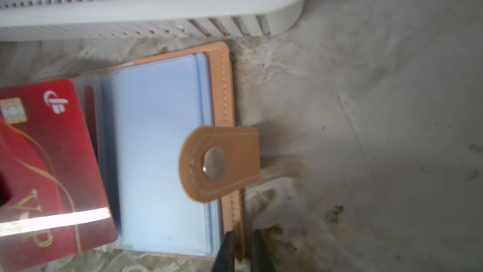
How far is the red credit card seen at x=40, y=169 displaced sideways from the gripper fingers (cm)? Answer: left: 10.7 cm
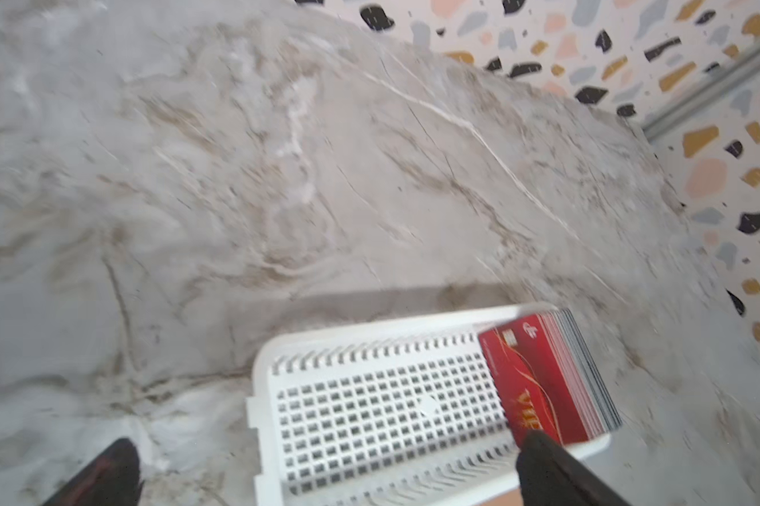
How far is the credit cards seen at x=542, y=386 displaced sideways from the gripper fingers (cm)? Answer: right: 16.0 cm
